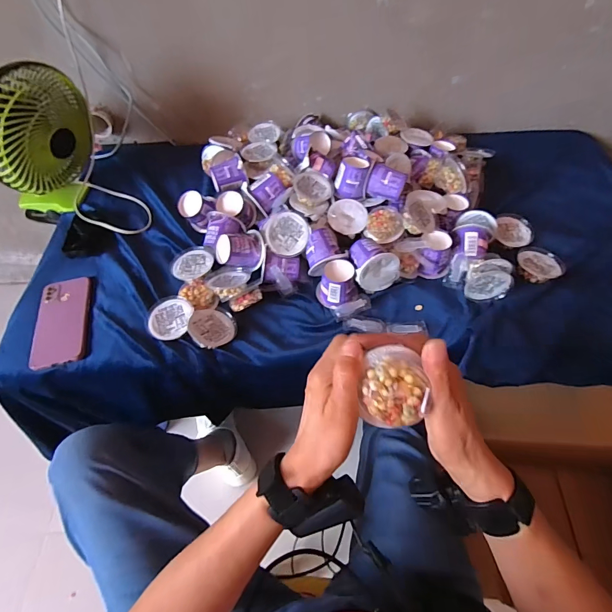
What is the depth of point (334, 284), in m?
0.585
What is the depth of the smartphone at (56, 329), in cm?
60.3
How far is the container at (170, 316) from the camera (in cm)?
57.8
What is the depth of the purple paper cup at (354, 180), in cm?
67.3
